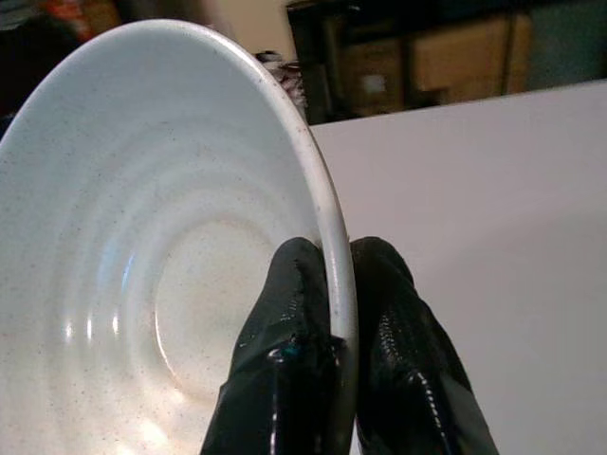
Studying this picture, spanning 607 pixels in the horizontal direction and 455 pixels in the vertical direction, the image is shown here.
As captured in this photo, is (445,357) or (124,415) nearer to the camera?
(445,357)

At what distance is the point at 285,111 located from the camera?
0.078 metres

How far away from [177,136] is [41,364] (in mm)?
104

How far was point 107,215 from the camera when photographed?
0.506ft

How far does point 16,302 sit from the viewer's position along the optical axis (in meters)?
0.152

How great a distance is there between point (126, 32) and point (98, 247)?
87mm

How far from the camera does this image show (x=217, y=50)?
9.2 centimetres

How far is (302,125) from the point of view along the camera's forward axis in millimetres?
78

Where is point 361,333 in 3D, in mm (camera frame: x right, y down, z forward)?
(10, 19, 68)

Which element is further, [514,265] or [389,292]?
[514,265]

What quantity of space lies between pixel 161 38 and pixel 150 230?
74mm

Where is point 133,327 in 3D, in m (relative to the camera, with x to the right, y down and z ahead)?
(-0.067, 0.041, 0.150)

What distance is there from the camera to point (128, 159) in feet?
0.478

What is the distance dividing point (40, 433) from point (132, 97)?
0.126 meters

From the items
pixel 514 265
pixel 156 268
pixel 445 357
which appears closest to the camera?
pixel 445 357

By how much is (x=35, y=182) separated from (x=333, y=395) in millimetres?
144

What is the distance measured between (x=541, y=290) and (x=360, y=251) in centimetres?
26.2

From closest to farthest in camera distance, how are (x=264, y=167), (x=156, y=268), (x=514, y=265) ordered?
(x=264, y=167) < (x=156, y=268) < (x=514, y=265)

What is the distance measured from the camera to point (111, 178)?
150mm

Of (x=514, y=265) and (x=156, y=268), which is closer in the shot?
(x=156, y=268)

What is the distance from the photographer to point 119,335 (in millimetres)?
151

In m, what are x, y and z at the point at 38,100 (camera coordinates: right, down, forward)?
(-0.093, -0.044, 0.134)

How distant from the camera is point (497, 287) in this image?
11.49 inches
